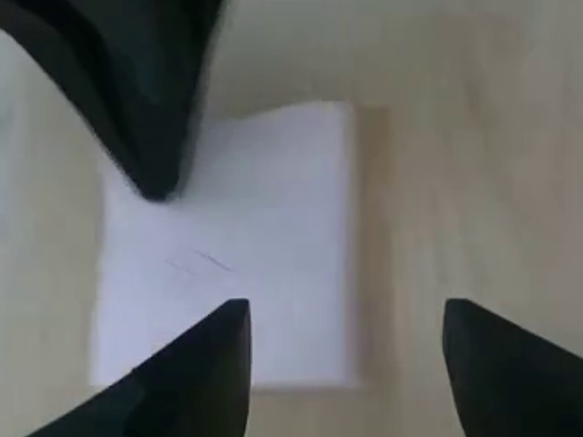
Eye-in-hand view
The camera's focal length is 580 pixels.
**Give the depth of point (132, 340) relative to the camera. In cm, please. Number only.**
16.8

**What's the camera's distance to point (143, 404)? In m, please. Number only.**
0.067

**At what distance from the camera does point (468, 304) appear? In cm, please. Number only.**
10.2

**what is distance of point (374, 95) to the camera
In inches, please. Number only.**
6.3

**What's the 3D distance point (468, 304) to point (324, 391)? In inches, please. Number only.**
2.2

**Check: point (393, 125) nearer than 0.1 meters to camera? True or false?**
false

